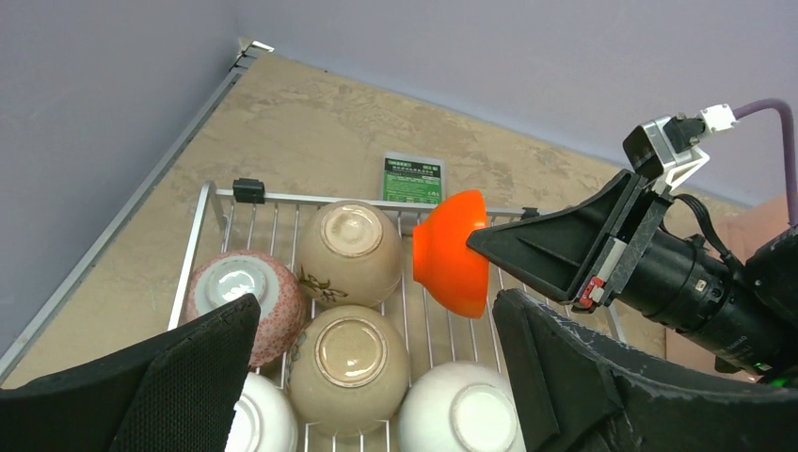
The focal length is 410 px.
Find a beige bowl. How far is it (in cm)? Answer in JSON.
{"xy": [347, 377], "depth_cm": 31.5}
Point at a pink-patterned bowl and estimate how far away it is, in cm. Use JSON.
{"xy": [242, 272], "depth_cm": 35.0}
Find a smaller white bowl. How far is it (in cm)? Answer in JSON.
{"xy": [458, 416], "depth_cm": 31.2}
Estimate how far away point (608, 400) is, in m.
0.07
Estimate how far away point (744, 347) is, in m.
0.25
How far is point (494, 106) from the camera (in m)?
0.67
